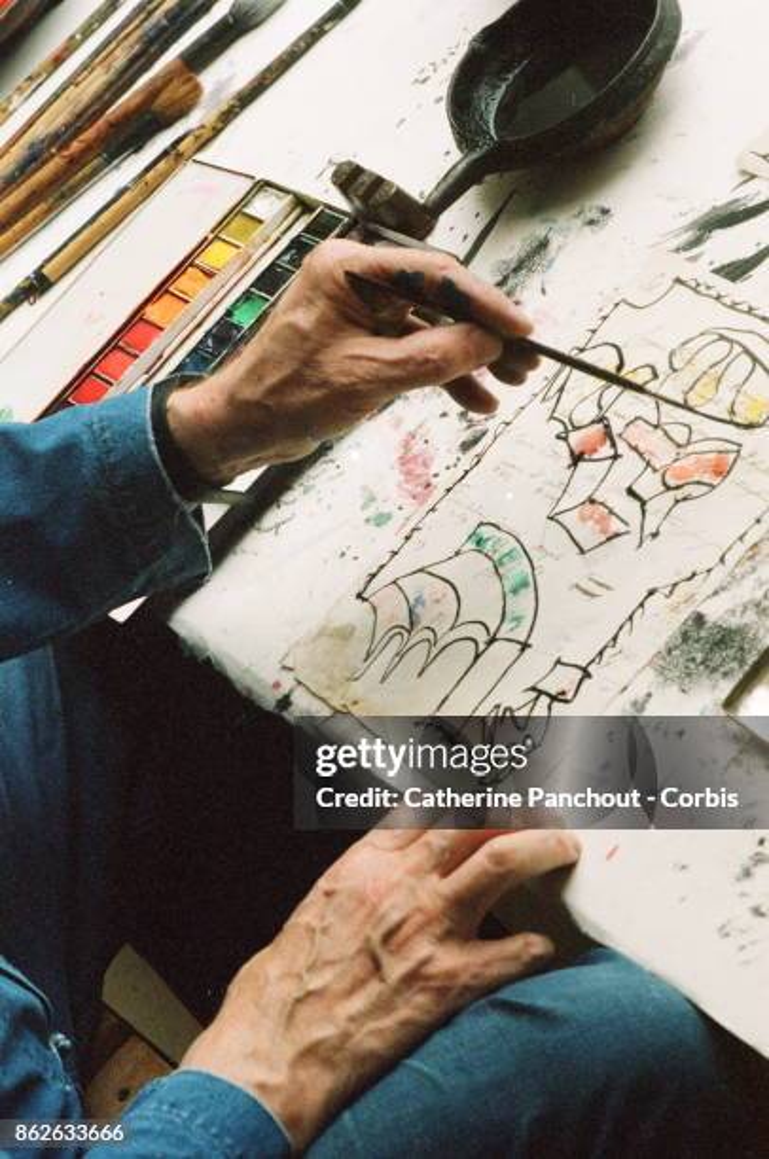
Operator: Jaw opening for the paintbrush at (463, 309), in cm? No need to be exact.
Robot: 1
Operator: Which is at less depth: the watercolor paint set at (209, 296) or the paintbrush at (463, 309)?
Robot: paintbrush
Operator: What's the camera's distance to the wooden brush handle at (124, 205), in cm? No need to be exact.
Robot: 91
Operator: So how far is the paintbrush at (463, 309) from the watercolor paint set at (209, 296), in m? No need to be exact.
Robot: 0.20
